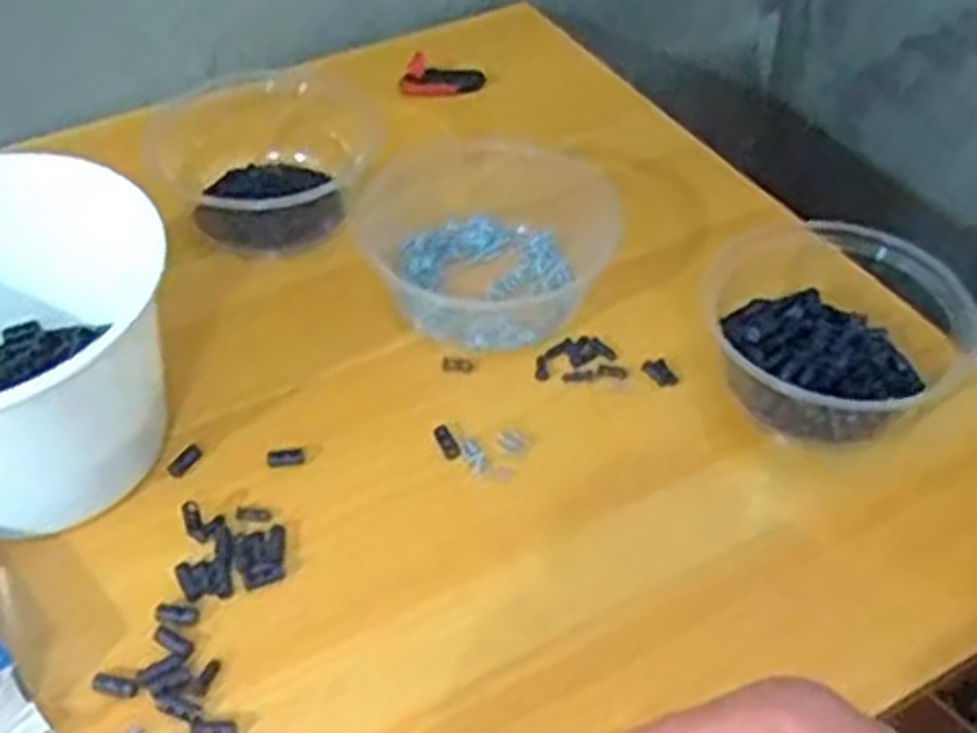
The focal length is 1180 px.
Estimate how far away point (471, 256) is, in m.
0.628
